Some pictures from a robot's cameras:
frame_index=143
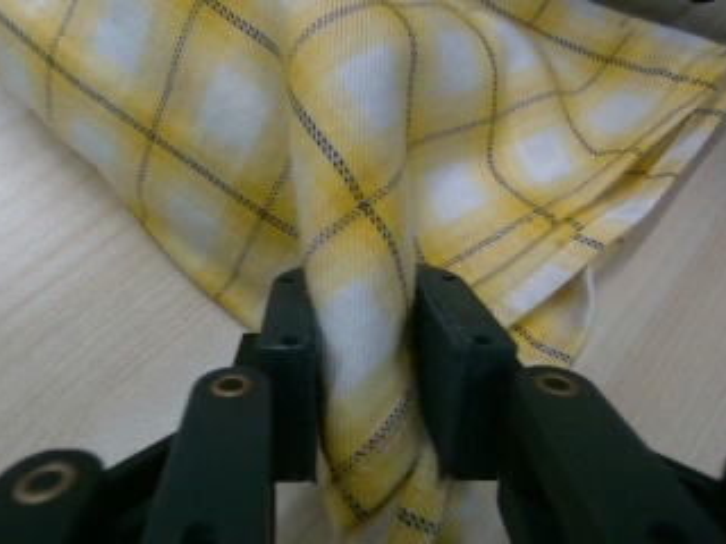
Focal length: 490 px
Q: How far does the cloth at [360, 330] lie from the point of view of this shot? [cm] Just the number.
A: 7.6
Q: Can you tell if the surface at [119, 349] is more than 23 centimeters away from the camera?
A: nope
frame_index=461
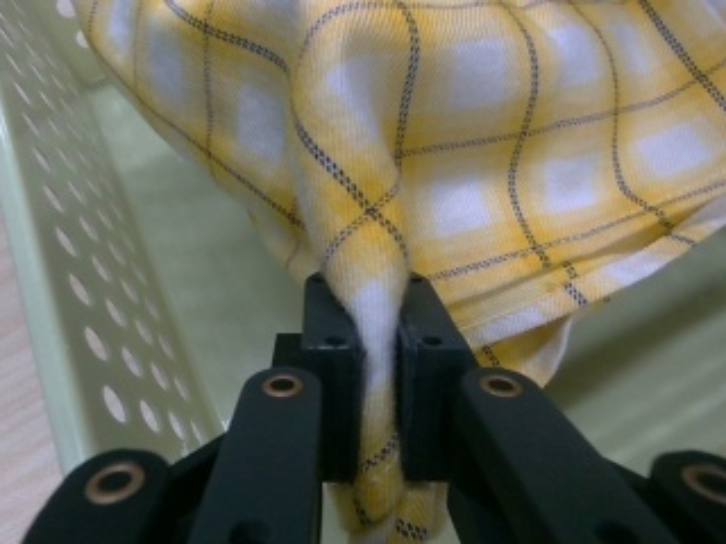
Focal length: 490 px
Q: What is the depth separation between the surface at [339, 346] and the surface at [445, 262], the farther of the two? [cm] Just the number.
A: 4.1
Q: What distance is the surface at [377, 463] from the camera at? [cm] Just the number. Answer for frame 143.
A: 7.6
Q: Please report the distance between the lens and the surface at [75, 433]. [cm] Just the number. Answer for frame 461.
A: 8.2
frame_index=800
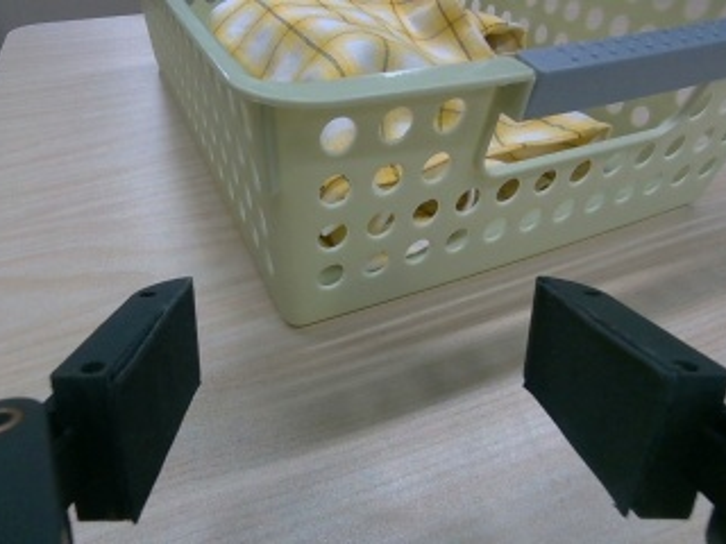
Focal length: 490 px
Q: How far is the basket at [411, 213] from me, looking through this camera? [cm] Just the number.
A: 14.6
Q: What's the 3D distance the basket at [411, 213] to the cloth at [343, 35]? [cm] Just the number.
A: 9.8
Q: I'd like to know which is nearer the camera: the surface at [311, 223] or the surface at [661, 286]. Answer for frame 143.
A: surface at [311, 223]
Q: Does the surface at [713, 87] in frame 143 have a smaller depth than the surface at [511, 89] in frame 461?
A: nope
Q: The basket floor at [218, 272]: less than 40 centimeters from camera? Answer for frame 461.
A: yep
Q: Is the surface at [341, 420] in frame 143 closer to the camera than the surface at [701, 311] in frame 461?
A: yep
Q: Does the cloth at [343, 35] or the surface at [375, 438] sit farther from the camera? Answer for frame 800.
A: cloth at [343, 35]
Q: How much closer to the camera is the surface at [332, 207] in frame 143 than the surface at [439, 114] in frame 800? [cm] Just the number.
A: 5.5
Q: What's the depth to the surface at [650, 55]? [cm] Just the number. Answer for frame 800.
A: 12.6
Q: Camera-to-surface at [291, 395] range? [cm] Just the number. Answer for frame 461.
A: 6.8
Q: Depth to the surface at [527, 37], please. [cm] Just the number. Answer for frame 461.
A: 11.6
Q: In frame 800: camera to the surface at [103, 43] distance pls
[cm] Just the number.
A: 35.9
